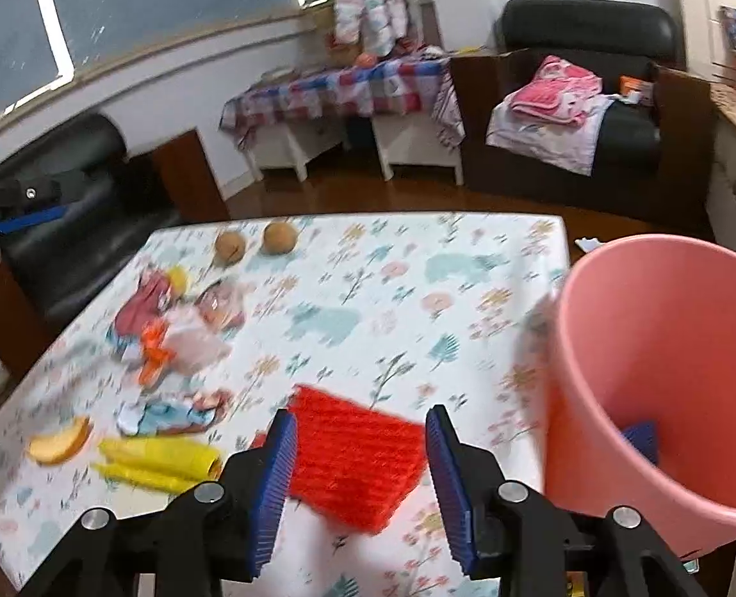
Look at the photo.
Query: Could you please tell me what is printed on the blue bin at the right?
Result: The bin is actually pink.
Query: Taking the yellow wrapper near (159, 461) as the closer one, how much farther is the table near (486, 253) in centimetres? Just the number.
Result: 12.1
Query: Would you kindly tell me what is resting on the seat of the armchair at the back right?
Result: A folded pink and white cloth is on the seat, on top of a pale cloth.
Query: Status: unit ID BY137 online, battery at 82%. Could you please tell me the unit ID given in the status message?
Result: The unit ID is BY137.
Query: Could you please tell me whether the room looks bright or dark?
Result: Fairly bright
Query: What is the depth value of the checked cloth near (332, 87) in centimetres? Just the number.
Result: 148.9
